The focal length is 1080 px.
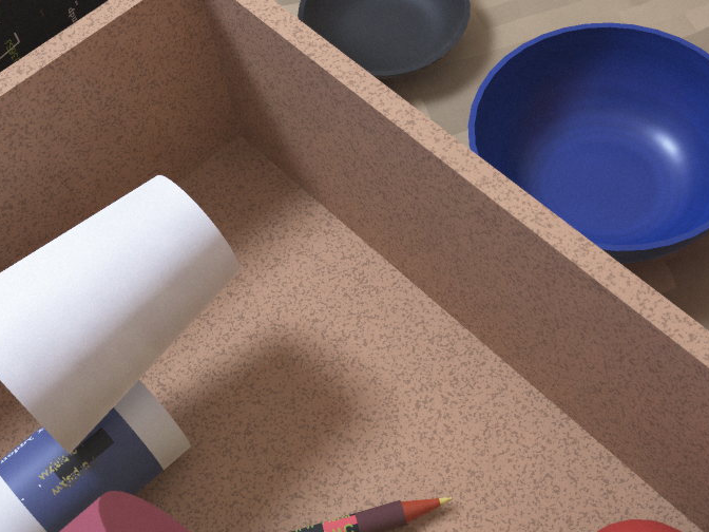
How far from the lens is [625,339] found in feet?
1.257

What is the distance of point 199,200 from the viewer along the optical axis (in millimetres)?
550

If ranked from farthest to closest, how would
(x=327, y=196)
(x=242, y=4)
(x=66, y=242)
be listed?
(x=327, y=196), (x=242, y=4), (x=66, y=242)

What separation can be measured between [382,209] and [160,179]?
0.106 m

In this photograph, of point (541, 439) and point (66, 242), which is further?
point (541, 439)

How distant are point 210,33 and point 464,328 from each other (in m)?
0.181

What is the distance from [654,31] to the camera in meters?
0.524

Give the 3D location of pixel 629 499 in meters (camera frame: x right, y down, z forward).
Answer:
(0.115, 0.098, 0.449)

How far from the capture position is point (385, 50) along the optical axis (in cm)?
59.1

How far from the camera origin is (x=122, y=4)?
1.514 ft

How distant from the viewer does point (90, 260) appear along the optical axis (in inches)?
15.76

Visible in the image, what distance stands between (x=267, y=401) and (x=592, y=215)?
0.592ft

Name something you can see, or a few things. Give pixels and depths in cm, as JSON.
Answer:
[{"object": "bowl", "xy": [388, 31], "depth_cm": 59.8}, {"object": "cup", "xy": [96, 306], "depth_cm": 39.5}]

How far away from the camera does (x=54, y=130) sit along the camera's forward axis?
473mm

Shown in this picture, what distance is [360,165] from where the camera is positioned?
1.538ft

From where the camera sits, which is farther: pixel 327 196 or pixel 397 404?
pixel 327 196

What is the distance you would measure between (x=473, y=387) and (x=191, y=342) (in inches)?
5.23

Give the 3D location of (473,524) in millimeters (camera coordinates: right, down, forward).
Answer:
(50, 108, 450)
